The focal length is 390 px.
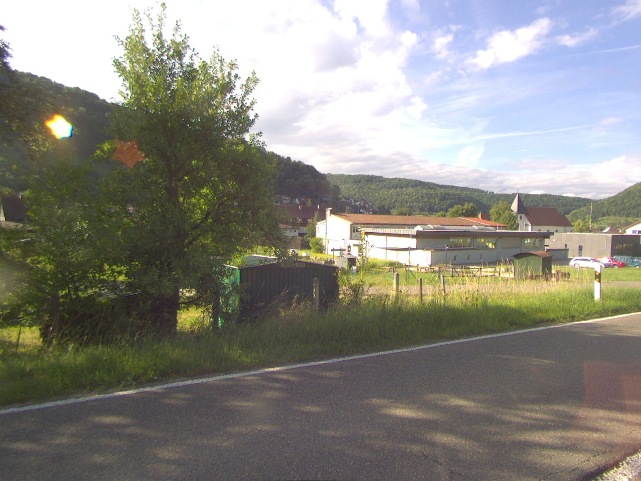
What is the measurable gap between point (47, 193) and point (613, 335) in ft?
30.3

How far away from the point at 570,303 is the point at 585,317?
81cm

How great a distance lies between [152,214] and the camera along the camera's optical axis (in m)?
5.66

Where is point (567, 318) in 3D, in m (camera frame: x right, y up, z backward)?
(5.10, -1.54, -8.29)

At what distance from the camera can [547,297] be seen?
9363 millimetres

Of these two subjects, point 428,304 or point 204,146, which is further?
point 428,304

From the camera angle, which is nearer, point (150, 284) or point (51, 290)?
point (150, 284)

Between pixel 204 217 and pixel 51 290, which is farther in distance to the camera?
pixel 204 217

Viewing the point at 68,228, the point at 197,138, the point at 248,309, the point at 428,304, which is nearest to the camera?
the point at 68,228

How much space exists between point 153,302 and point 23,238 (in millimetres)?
2057

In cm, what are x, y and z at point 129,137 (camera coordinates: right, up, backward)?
(-294, 152, -599)

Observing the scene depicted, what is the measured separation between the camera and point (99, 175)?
6037mm

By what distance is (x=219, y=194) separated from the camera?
740 centimetres

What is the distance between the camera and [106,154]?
691 centimetres

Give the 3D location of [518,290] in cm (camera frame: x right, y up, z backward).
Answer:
(486, -119, -986)

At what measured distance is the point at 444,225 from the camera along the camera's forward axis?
68534 millimetres

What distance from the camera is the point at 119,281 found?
6.00m

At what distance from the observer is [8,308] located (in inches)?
231

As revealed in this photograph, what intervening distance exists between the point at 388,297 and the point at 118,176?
5686 mm

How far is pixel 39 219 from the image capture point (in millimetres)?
5672

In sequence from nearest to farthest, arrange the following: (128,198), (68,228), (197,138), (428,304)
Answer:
(68,228)
(128,198)
(197,138)
(428,304)

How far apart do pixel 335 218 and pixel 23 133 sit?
6995cm

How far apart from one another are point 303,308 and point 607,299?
7.65m
